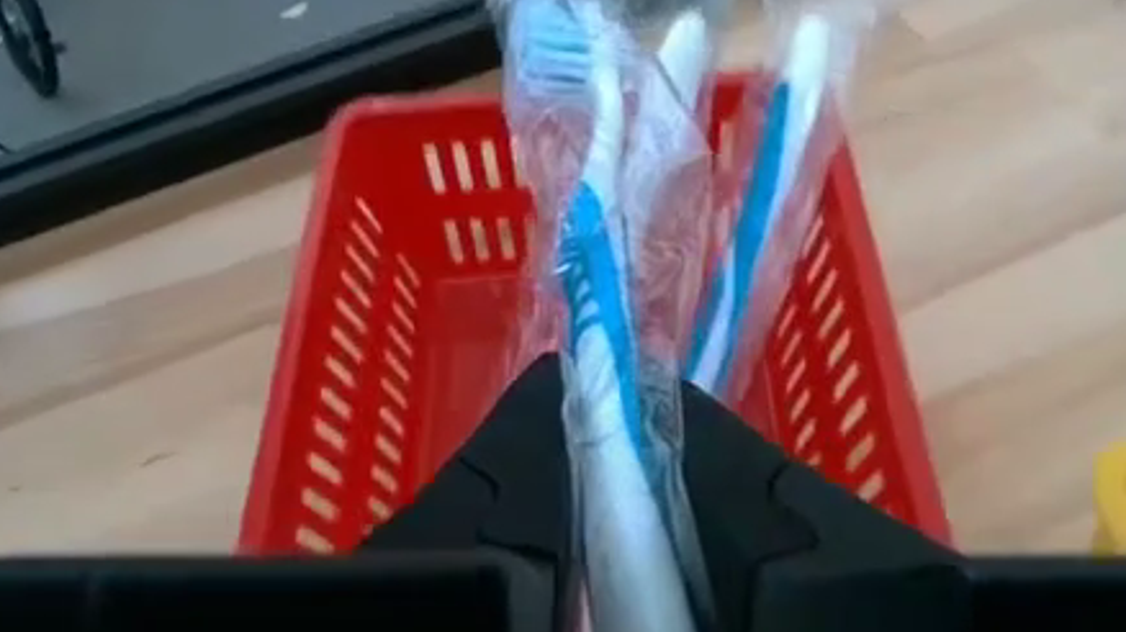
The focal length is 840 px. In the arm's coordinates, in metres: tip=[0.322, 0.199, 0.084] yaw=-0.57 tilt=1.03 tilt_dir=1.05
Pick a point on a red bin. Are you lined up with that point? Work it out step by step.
Red bin: at (402, 350)
Spot straight below the gripper: (609, 602)
Offset right in the picture ≈ -0.047 m
Offset up in the picture ≈ 0.054 m
Picture right, in the arm's axes = (cos(yaw), sin(yaw)) = (cos(-0.57), sin(-0.57)) = (0.842, -0.540)
Picture up, in the arm's axes = (-sin(yaw), cos(yaw)) = (0.540, 0.842)
Move = offset right × picture right + offset up × picture up = -0.047 × (0.842, -0.540) + 0.054 × (0.540, 0.842) = (-0.010, 0.071) m
Target = tip + move = (0.322, 0.199) + (-0.010, 0.071) = (0.312, 0.270) m
Length of the move = √((-0.010)² + 0.071²) = 0.072 m
Lined up (within 0.02 m)? 0.072 ≥ 0.02, so no
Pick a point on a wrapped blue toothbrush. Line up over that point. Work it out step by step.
Wrapped blue toothbrush: at (592, 273)
Spot straight below the gripper: (609, 602)
Offset right in the picture ≈ 0.000 m
Offset up in the picture ≈ 0.015 m
Picture right, in the arm's axes = (cos(yaw), sin(yaw)) = (cos(-0.57), sin(-0.57)) = (0.842, -0.540)
Picture up, in the arm's axes = (-sin(yaw), cos(yaw)) = (0.540, 0.842)
Move = offset right × picture right + offset up × picture up = 0.000 × (0.842, -0.540) + 0.015 × (0.540, 0.842) = (0.008, 0.013) m
Target = tip + move = (0.322, 0.199) + (0.008, 0.013) = (0.330, 0.212) m
Length of the move = √(0.008² + 0.013²) = 0.015 m
Lined up already (within 0.02 m)? 0.015 < 0.02, so yes
